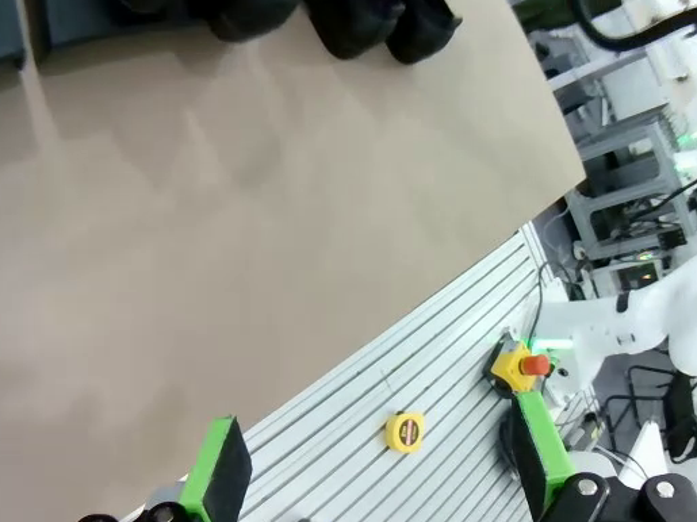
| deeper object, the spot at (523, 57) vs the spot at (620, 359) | The spot at (620, 359) |
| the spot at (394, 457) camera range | 68.9cm |
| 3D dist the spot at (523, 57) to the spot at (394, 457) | 78.4cm |
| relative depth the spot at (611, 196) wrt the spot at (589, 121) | -57.6cm |
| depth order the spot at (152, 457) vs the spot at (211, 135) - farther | The spot at (211, 135) |
